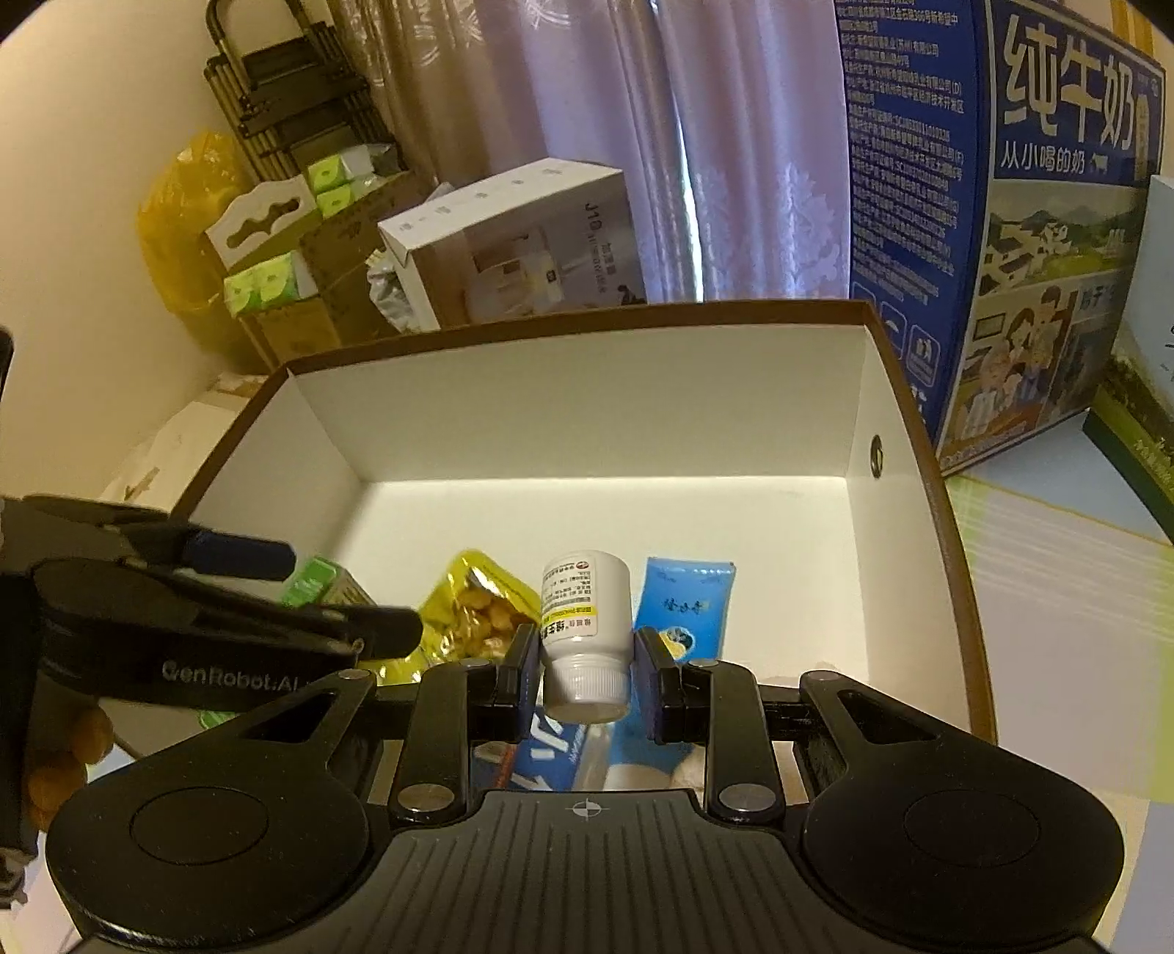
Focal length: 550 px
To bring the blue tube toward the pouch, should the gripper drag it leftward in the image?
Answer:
yes
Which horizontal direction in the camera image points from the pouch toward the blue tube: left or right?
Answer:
right
